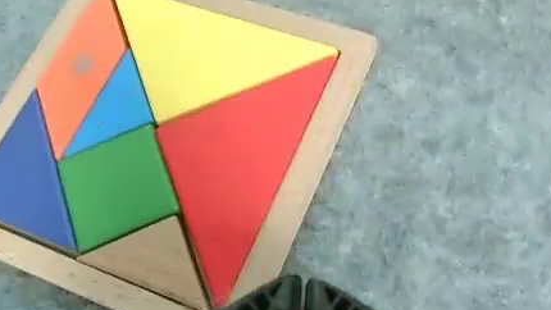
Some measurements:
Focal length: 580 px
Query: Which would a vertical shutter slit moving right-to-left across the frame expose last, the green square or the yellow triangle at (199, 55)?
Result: the green square
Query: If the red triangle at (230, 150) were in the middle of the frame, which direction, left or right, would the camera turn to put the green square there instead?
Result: left
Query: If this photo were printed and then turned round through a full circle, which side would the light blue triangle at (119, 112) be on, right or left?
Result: left
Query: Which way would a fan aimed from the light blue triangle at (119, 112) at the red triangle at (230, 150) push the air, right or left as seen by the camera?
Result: right
